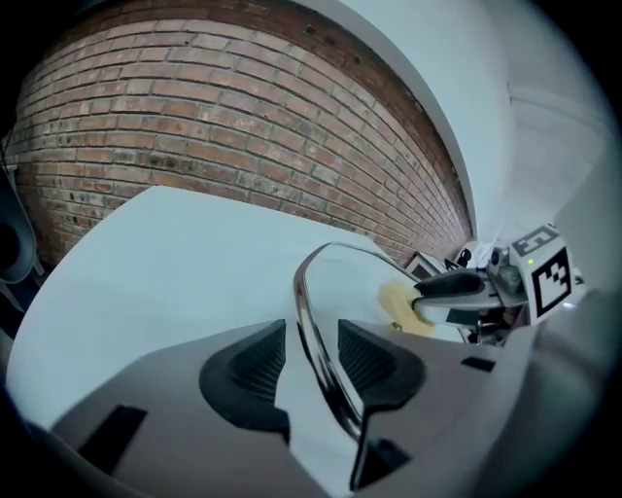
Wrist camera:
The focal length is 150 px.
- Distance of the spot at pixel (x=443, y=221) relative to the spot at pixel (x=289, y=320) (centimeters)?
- Around 161.5 cm
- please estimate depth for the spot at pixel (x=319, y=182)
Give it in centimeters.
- Around 55.1 cm
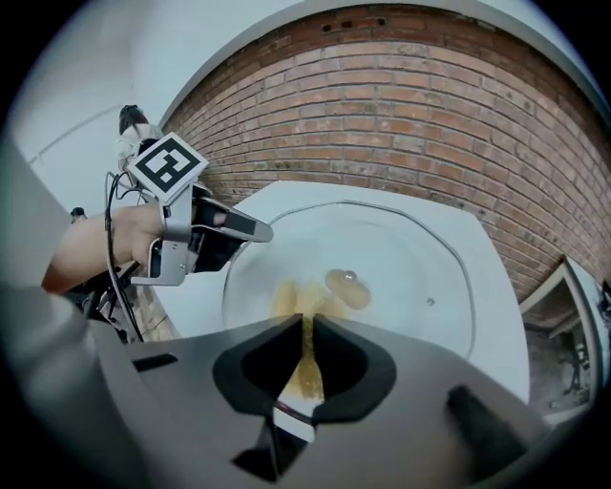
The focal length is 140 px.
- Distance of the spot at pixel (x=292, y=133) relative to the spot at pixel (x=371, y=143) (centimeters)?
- Around 35.8 cm
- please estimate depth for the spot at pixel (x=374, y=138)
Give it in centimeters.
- Around 44.1 cm
